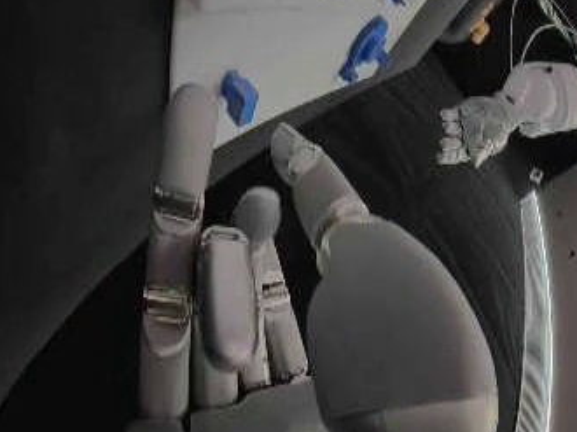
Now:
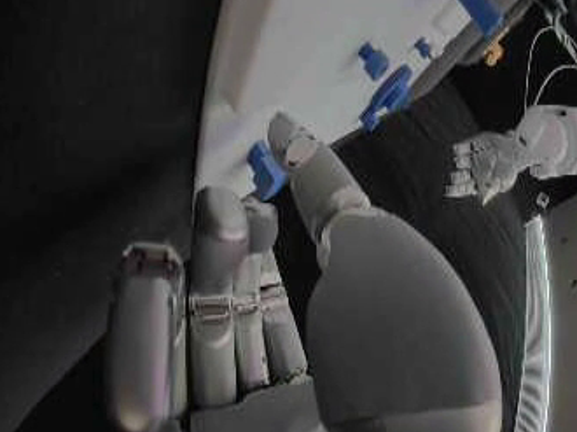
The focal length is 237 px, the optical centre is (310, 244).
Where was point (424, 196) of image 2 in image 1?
[415, 173]
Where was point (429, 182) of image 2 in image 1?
[420, 159]
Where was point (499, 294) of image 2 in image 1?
[496, 268]
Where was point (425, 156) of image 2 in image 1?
[415, 134]
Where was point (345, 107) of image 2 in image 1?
[321, 54]
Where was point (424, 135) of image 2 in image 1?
[412, 114]
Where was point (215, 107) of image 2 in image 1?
[185, 18]
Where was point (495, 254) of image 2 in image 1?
[490, 229]
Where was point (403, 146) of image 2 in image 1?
[391, 124]
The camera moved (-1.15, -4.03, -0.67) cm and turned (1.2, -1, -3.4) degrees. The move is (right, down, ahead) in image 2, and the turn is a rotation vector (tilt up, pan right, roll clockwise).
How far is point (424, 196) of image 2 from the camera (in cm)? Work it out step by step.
Match in image 1: (415, 173)
Lens distortion: too large to triangulate
Depth by eye ≈ 118.1 cm
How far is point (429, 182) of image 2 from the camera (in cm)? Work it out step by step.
Match in image 1: (420, 159)
Lens distortion: too large to triangulate
Depth by eye ≈ 123.8 cm
